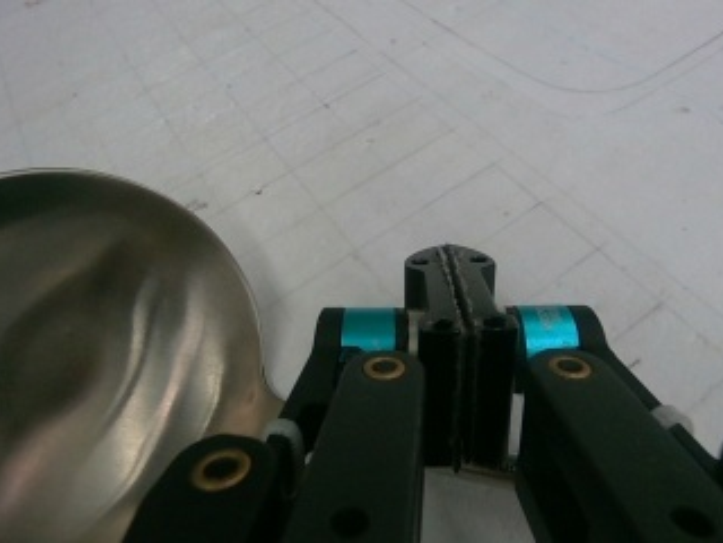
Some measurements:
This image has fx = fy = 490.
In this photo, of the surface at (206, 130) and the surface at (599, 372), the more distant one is the surface at (206, 130).
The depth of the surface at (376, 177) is 0.142 metres.
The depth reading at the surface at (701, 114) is 0.130 metres.
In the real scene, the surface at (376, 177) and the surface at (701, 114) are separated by 0.093 metres, point to point.
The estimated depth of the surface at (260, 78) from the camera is 0.181 metres.
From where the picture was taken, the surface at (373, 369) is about 0.069 metres away.
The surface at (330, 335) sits 0.083 metres from the camera.
